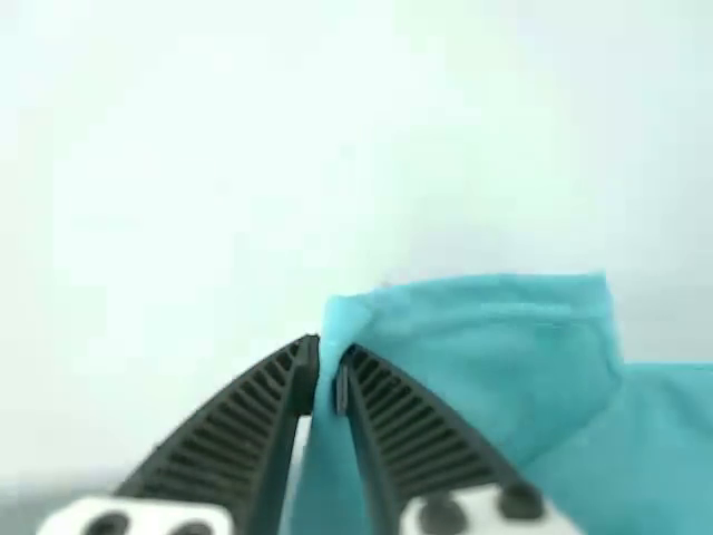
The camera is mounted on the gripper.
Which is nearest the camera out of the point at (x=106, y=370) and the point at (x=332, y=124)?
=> point at (x=332, y=124)
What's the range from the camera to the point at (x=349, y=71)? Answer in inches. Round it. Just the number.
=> 12
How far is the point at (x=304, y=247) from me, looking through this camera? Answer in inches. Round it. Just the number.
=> 14
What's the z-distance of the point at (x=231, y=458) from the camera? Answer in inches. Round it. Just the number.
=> 3
